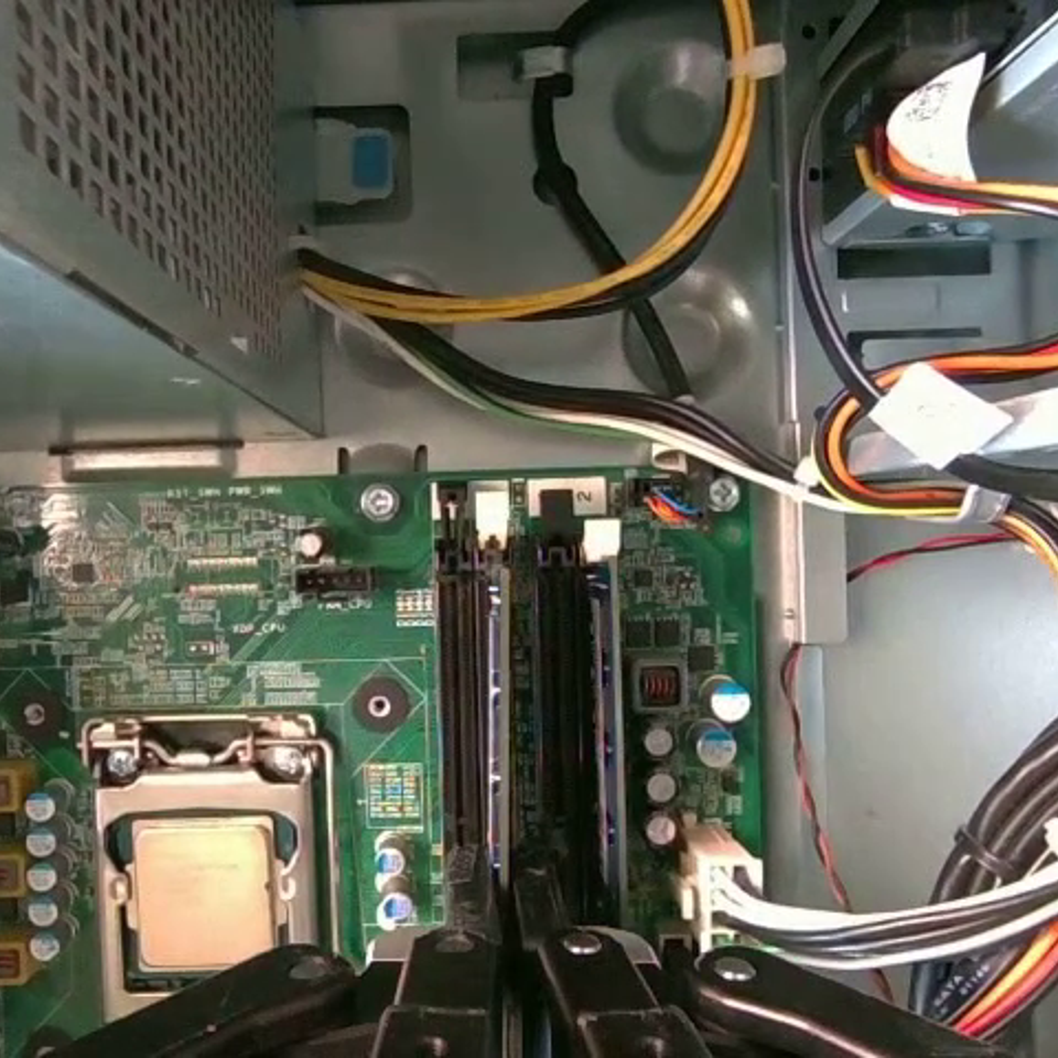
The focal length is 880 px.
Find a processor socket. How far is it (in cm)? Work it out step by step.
Position in the image: (197, 880)
Endpoints: (131, 895), (278, 895)
Size in the image = 278 − 131 = 147 px
True size ≈ 3.1 cm
Distance = focal length × true size ÷ size in the image = 880 × 3.1 ÷ 147 = 18.6 cm
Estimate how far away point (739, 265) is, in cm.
19.3
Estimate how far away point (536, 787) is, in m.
0.172
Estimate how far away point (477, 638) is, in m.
0.168
